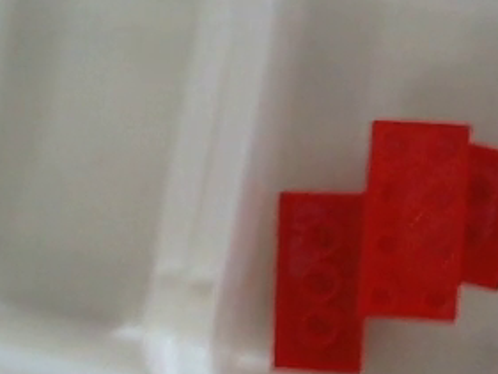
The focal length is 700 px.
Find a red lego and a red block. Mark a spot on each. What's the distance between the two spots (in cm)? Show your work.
Red lego: pixel (419, 158), depth ≈ 22.6 cm
Red block: pixel (319, 224), depth ≈ 24.7 cm
Difference across the image ≈ 3.7 cm
Depth difference = 24.7 − 22.6 = 2.1 cm
Total distance = √(difference across the image² + depth difference²) = √(3.7² + 2.1²) = 4.3 cm
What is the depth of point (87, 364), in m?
0.24
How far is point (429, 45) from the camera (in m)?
0.26
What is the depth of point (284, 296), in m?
0.25
